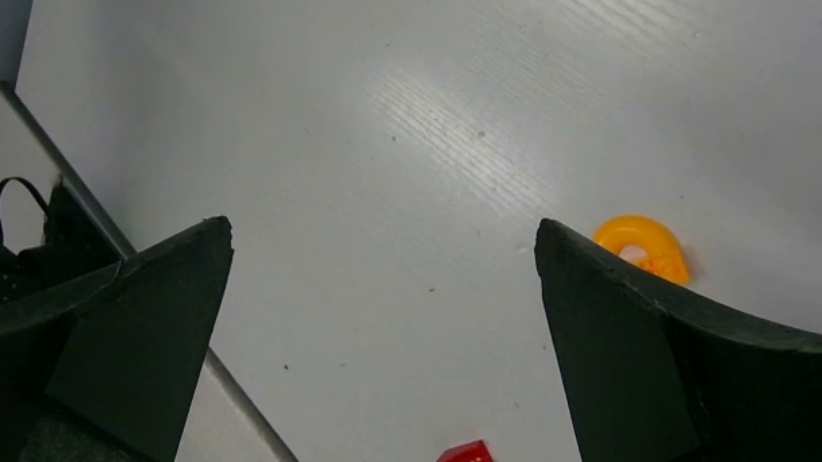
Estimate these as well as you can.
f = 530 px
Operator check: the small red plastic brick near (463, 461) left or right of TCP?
Right
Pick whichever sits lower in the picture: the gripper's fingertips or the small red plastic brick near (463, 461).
The small red plastic brick near (463, 461)
